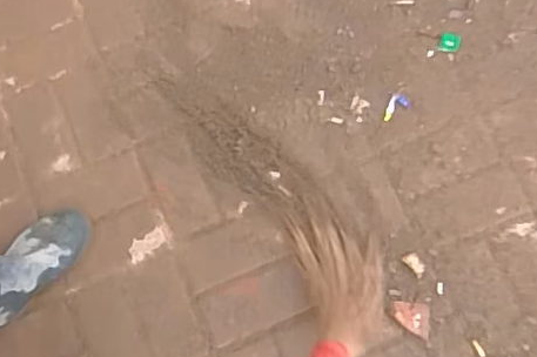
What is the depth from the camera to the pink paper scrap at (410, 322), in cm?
114.7
